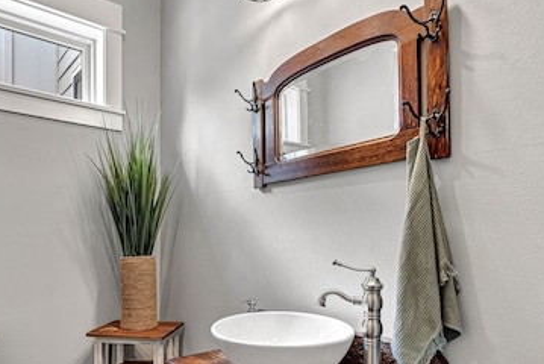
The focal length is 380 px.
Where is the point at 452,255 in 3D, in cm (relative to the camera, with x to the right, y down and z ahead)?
(48, 20, 105)

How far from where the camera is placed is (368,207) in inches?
49.5

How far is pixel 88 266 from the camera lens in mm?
1972

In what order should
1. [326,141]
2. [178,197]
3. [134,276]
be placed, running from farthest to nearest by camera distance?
1. [178,197]
2. [134,276]
3. [326,141]

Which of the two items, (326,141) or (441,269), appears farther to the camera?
(326,141)

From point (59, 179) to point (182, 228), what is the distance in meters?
0.68

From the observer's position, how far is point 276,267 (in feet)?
5.06

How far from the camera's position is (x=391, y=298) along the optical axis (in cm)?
115

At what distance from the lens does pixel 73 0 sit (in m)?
2.10

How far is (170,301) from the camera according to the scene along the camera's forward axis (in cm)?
213

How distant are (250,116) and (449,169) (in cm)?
91

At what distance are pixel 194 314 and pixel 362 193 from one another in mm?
1176

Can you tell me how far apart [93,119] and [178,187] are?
0.58m

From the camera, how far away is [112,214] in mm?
2010

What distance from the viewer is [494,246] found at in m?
0.98

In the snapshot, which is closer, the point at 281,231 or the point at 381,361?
the point at 381,361

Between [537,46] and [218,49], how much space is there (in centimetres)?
136

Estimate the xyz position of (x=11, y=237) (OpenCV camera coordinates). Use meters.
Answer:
(-1.26, 0.27, 1.76)

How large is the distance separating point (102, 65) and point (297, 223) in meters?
1.52

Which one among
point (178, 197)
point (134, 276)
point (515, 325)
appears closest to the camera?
point (515, 325)

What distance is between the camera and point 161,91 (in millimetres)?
2413

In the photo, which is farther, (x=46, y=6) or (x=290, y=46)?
(x=46, y=6)

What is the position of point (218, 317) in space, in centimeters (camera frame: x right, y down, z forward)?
(-26, 67, 179)
